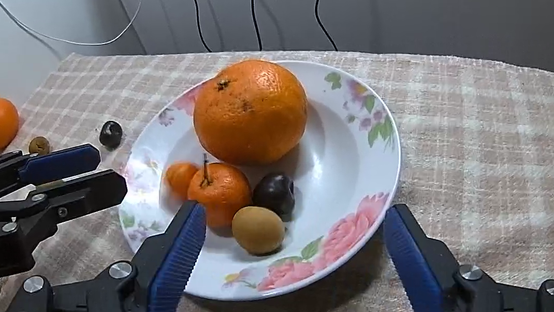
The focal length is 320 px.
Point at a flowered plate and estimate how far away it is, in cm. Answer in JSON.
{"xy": [343, 168], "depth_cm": 18.9}
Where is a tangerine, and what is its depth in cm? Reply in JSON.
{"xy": [251, 112], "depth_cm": 17.3}
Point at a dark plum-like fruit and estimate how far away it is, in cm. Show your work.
Position in the image: (274, 194)
Edge pixels: (257, 183), (294, 202)
Apparent span = √((294 - 257)² + (202 - 183)²) = 42 px
Real span ≈ 2.3 cm
Distance from the camera = focal length · real span / apparent span = 320 · 2.3 / 42 = 17.5 cm
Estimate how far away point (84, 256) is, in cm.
18.3
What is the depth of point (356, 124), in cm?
19.9
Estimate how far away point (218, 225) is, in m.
0.173
